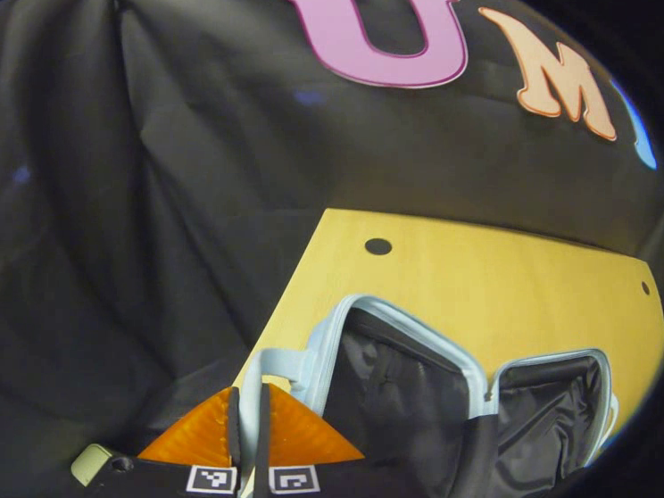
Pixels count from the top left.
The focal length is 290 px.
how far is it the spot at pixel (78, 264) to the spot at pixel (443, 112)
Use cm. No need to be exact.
Looks like 81 cm.
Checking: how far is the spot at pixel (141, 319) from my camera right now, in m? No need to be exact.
Around 0.58 m.
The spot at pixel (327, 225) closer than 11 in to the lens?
no
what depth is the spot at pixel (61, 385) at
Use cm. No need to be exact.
About 34 cm.
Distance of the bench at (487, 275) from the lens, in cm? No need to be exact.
51 cm.
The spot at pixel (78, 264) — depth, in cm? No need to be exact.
The camera is 40 cm from the spot at pixel (78, 264).
